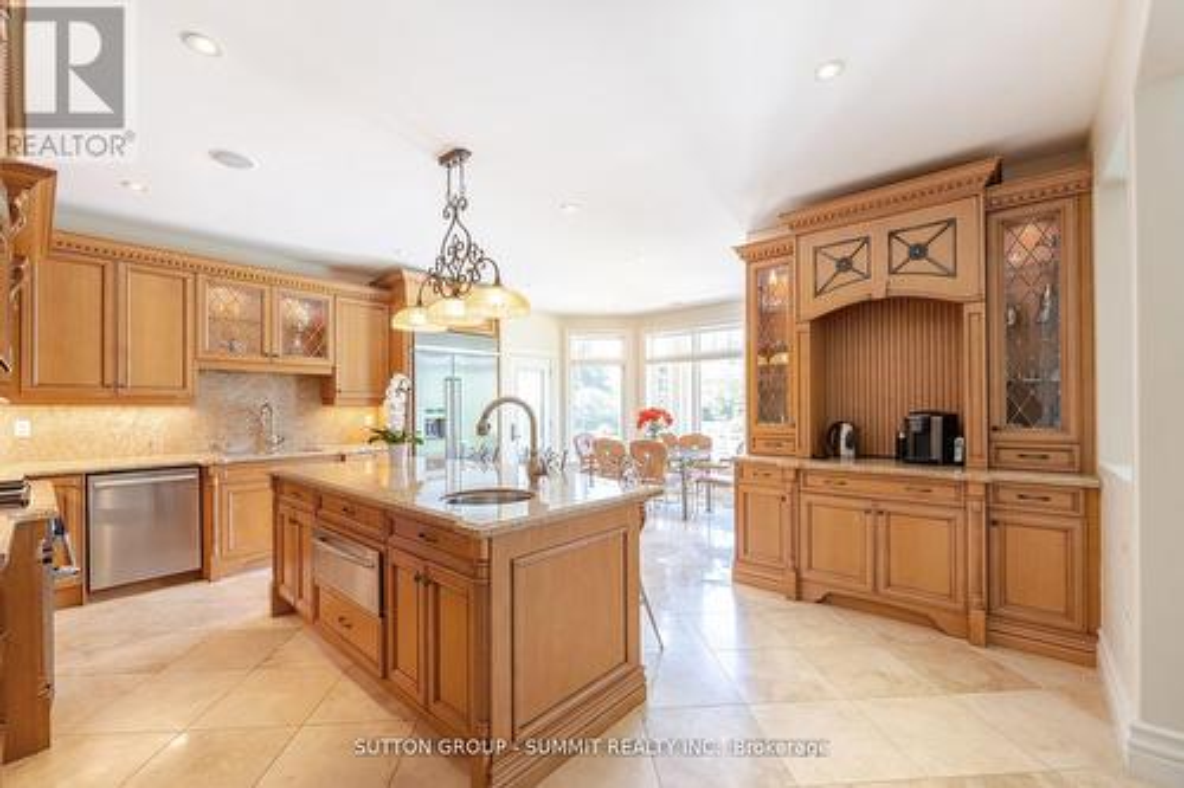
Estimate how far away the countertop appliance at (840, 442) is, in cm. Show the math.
Edge pixels: (843, 420), (843, 460)
True size ≈ 28.2 cm
Size in the image = 460 - 420 = 40 px
Focal length ≈ 530 px
Distance from the camera = focal length × true size / size in the image = 530 × 28.2 / 40 = 373.6 cm
